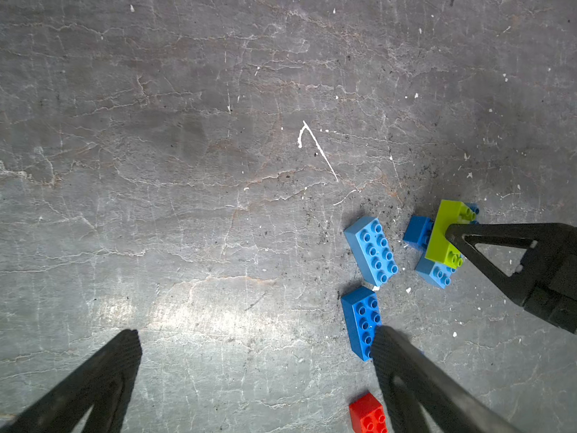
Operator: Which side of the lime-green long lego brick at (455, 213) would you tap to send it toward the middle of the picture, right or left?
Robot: right
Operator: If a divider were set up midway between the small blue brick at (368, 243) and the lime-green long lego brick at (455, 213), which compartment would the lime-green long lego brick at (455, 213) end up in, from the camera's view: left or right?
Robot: right
